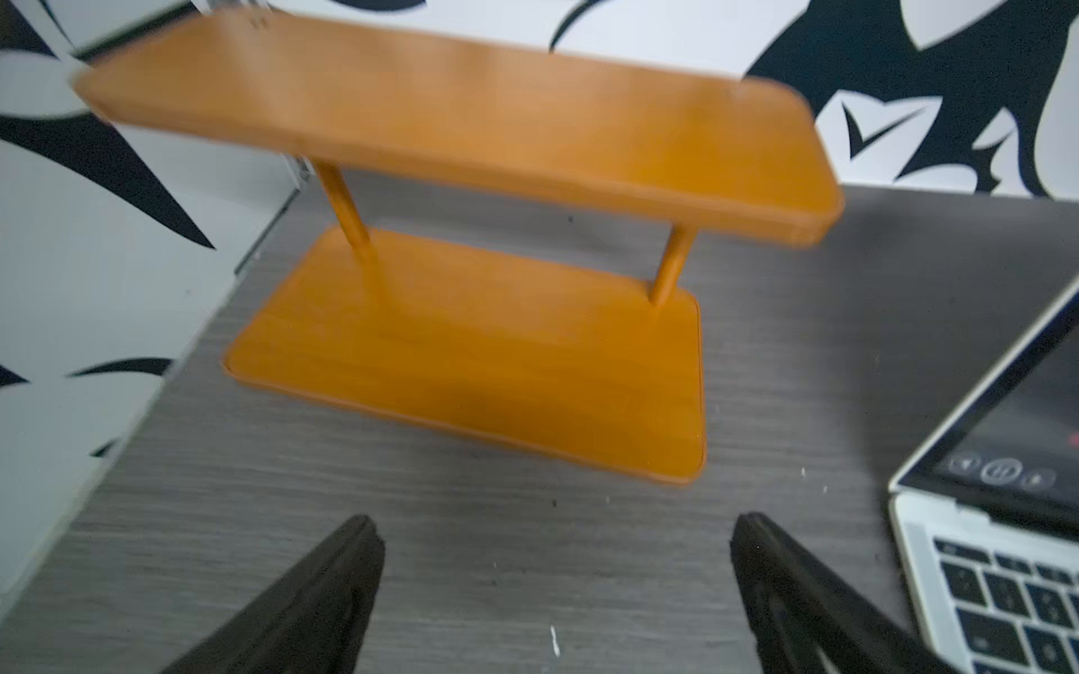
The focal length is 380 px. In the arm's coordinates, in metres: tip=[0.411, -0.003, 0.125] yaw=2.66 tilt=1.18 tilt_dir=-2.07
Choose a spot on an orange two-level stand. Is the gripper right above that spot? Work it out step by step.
Orange two-level stand: pixel (466, 361)
Spot straight below the gripper: (537, 596)
Gap right in the image ~ -0.047 m
Gap up in the image ~ 0.111 m
Image right, in the arm's axes = (cos(yaw), sin(yaw)) = (cos(2.66), sin(2.66)) = (-0.886, 0.463)
Image up, in the arm's axes = (-sin(yaw), cos(yaw)) = (-0.463, -0.886)
Move = gap right * image right + gap up * image up = -0.047 * (-0.886, 0.463) + 0.111 * (-0.463, -0.886) = (-0.010, -0.120) m
Target = tip + move = (0.411, -0.003) + (-0.010, -0.120) = (0.401, -0.123) m
Distance to move = sqrt((-0.010)**2 + (-0.120)**2) = 0.120 m
Lined up (within 0.02 m)? 0.120 >= 0.02, so no
